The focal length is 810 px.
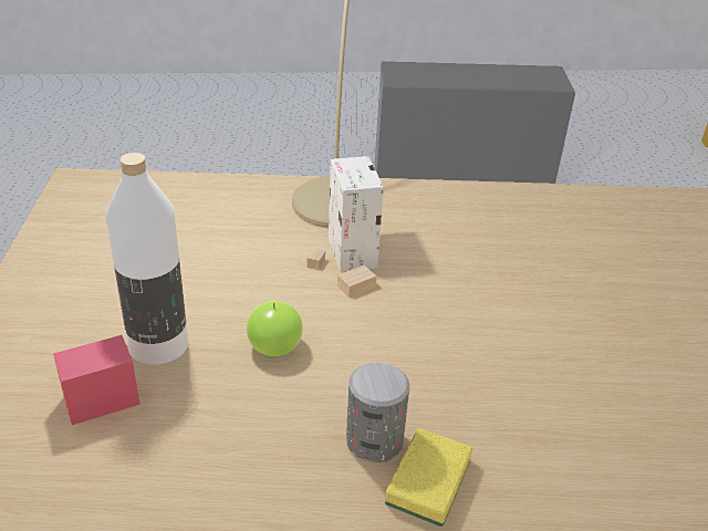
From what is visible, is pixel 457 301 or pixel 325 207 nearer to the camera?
pixel 457 301

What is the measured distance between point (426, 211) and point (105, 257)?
57.7cm

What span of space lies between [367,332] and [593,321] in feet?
1.149

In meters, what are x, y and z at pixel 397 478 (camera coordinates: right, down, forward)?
(0.052, 0.255, 0.974)

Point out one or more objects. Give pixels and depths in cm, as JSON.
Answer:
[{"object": "bottle", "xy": [147, 266], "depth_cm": 104.1}, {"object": "block", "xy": [356, 281], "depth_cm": 128.2}, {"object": "can", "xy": [376, 412], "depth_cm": 96.5}]

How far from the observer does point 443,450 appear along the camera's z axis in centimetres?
101.2

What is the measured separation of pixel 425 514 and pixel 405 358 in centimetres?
27.6

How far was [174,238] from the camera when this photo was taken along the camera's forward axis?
41.57 inches

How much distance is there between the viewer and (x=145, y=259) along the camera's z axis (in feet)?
3.393

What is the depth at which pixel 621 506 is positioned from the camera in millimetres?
991

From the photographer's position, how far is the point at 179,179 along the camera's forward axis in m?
1.552

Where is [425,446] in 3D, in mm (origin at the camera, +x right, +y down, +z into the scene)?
(89, 226, 1016)

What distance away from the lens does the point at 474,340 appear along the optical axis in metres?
1.219

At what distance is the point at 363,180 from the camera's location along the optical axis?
4.155ft

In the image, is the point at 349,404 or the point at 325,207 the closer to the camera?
the point at 349,404

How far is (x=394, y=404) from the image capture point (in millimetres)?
963

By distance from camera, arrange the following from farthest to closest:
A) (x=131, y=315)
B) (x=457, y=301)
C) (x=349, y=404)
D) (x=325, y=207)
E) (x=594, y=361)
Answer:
(x=325, y=207) → (x=457, y=301) → (x=594, y=361) → (x=131, y=315) → (x=349, y=404)

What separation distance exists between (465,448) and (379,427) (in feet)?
0.385
